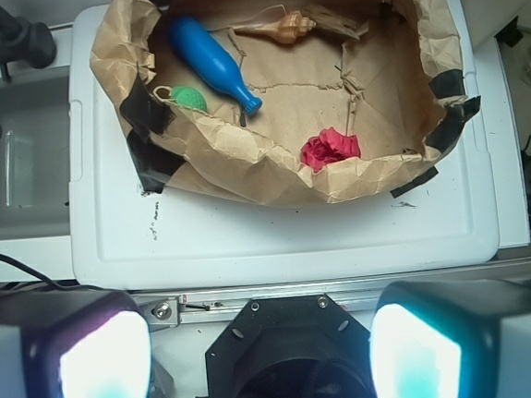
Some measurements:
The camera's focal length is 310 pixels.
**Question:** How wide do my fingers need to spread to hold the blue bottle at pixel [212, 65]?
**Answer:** Measured across, the blue bottle at pixel [212, 65] comes to 3.5 centimeters.

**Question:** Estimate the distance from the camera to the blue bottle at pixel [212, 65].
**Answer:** From where the picture was taken, the blue bottle at pixel [212, 65] is about 27.4 centimeters away.

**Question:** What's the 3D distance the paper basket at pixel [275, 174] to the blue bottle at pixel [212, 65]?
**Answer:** The segment joining the paper basket at pixel [275, 174] and the blue bottle at pixel [212, 65] has a length of 14.9 centimeters.

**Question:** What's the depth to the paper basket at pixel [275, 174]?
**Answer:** In camera coordinates, the paper basket at pixel [275, 174] has a depth of 18.4 centimeters.

